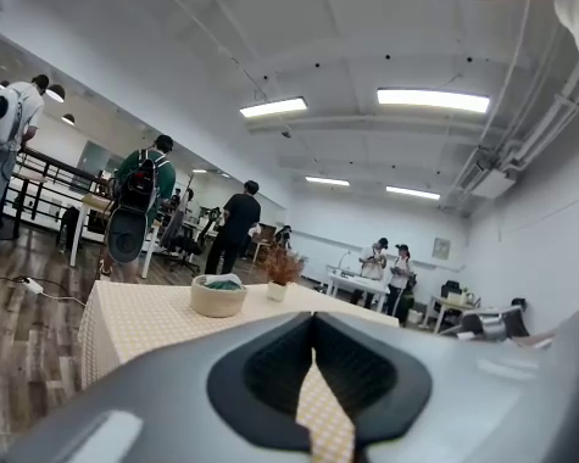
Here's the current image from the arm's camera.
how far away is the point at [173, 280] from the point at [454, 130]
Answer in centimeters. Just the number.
491.0

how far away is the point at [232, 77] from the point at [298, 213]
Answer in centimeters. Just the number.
398.2

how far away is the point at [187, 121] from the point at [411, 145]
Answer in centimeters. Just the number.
430.4

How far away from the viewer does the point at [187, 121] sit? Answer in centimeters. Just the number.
291.4

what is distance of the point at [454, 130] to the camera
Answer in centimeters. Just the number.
203.8

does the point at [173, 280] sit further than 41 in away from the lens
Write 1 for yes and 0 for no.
1

